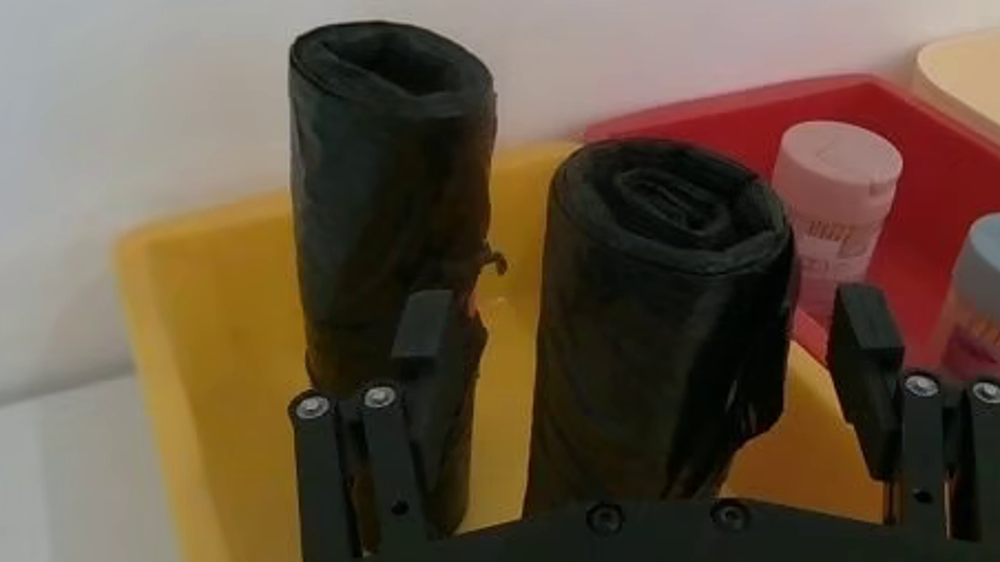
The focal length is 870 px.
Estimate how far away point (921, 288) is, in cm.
43.2
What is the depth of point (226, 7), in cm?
27.8
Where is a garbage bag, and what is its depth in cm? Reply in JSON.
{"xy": [669, 244], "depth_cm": 15.5}
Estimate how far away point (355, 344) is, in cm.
22.3
